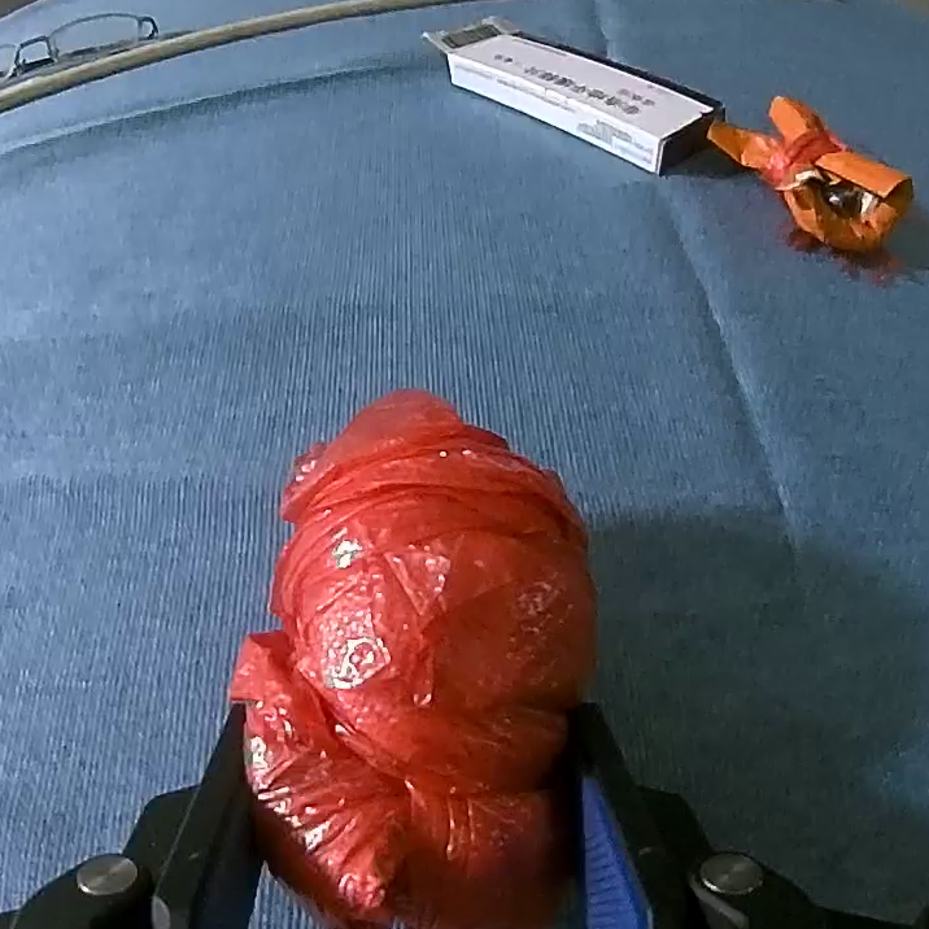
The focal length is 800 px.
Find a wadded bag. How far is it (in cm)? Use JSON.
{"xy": [430, 670], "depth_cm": 9.7}
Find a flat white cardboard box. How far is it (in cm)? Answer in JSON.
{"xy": [572, 95], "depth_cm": 25.4}
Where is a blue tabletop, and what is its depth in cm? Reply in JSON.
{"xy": [21, 410], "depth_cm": 19.3}
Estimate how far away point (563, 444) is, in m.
0.177
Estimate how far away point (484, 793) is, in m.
0.095
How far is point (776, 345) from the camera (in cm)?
19.6
